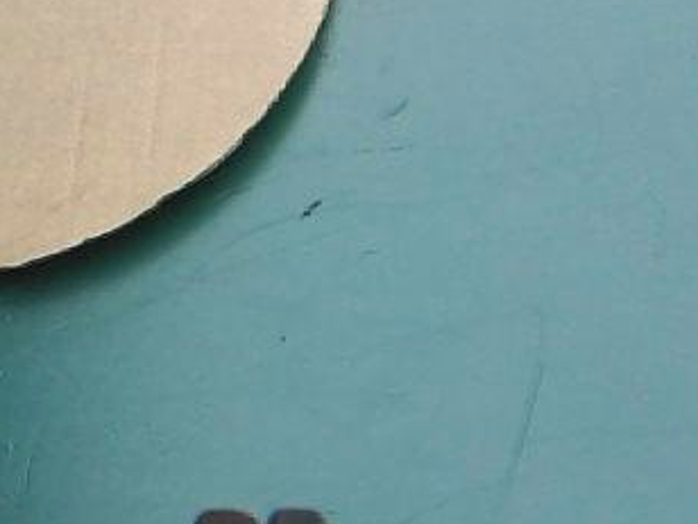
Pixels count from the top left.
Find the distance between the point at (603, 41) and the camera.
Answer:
284 mm
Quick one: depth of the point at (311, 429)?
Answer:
237 mm
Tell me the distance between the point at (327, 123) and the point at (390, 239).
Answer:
34 mm
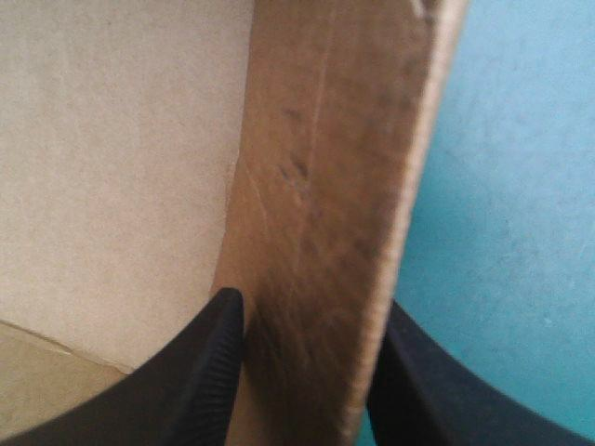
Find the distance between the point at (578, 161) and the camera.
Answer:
164 mm
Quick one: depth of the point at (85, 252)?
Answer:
201 mm
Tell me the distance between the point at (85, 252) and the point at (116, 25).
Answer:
95 mm
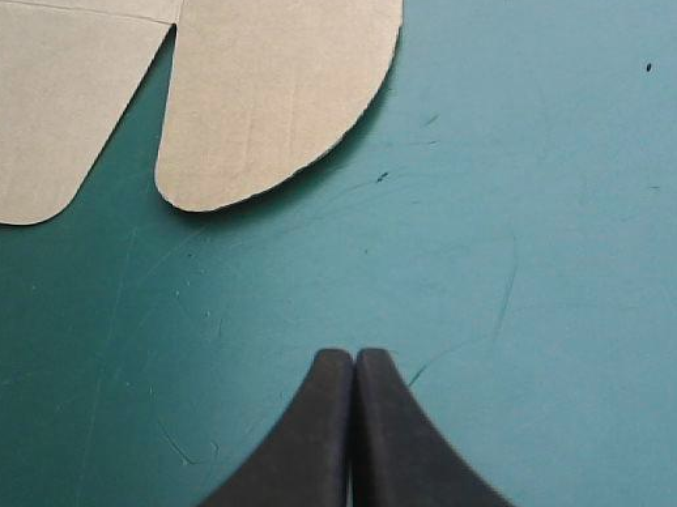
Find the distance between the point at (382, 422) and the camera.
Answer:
92 mm
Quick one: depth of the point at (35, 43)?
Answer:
287 mm
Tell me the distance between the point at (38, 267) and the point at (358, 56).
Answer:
156 mm
